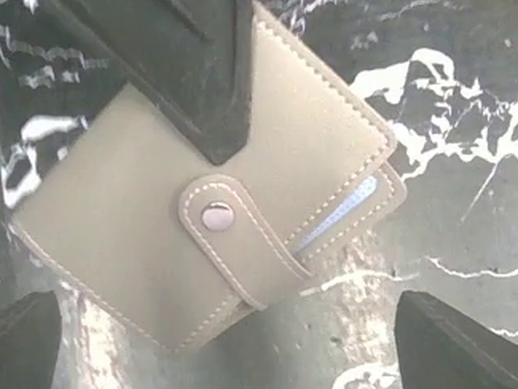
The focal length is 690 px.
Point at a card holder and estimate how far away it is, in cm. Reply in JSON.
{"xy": [107, 228], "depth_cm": 21.9}
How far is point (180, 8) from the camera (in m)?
0.178
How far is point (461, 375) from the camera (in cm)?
10.6
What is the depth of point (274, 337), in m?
0.312
